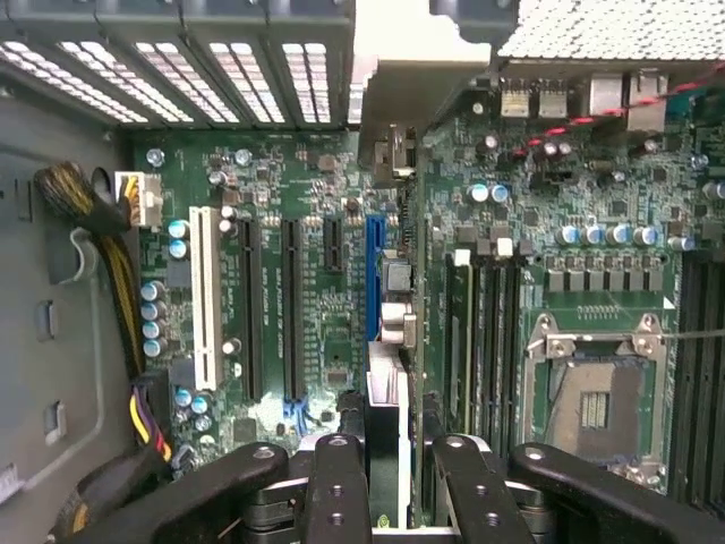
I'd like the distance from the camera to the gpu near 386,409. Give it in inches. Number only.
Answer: 4.8
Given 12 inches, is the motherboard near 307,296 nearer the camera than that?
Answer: yes
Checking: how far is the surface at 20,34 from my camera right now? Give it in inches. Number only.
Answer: 4.5
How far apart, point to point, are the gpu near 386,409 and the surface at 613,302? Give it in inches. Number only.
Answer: 6.5
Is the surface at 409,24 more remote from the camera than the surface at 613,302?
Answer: no
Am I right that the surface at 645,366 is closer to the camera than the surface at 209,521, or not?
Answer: no
